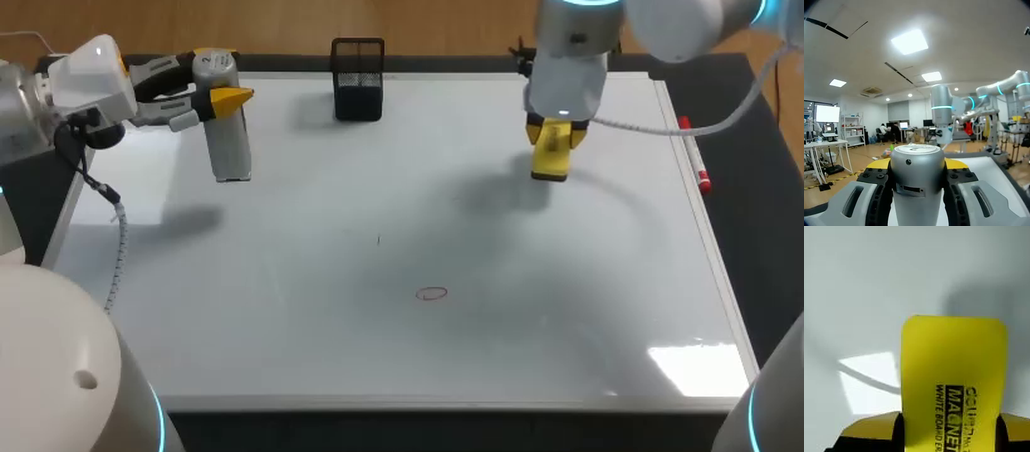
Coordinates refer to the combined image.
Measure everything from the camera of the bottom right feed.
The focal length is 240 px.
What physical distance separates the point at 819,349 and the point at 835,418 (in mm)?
61

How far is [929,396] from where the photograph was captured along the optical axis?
10.7cm

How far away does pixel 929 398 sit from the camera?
0.107 m

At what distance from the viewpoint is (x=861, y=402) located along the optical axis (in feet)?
0.627

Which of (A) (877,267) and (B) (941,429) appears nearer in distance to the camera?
(B) (941,429)

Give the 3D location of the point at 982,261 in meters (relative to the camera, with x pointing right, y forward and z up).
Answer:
(0.047, 0.162, 0.055)

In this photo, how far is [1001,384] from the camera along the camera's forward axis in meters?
0.103

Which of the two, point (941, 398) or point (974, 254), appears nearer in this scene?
point (941, 398)

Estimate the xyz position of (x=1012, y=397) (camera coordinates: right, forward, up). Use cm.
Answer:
(7.2, 17.2, -4.7)

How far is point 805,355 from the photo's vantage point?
0.194 meters

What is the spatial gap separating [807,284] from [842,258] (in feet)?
0.126

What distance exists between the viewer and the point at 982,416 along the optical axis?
0.341 ft

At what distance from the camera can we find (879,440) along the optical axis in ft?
0.284

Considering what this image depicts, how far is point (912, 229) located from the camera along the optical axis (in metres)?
0.167

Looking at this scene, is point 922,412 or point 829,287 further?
point 829,287

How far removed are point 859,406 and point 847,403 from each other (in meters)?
0.010

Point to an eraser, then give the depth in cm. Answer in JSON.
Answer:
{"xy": [954, 398], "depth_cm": 10.5}

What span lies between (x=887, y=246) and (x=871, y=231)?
0.75 inches
